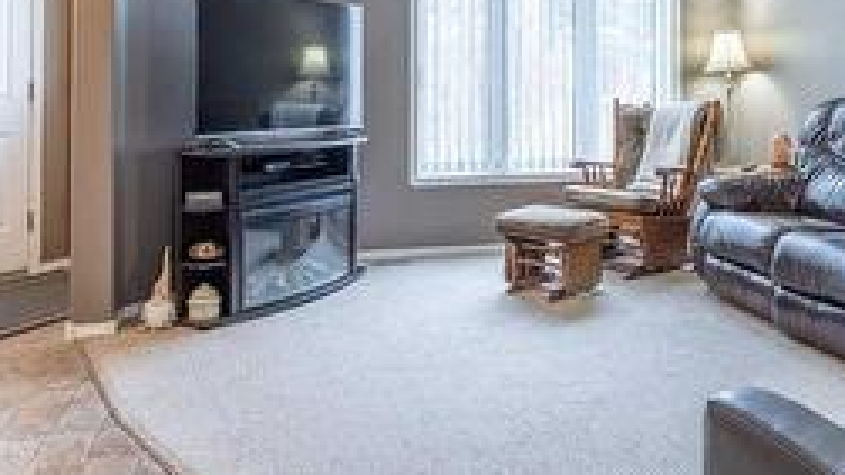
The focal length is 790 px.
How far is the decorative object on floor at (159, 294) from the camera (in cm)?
348.8
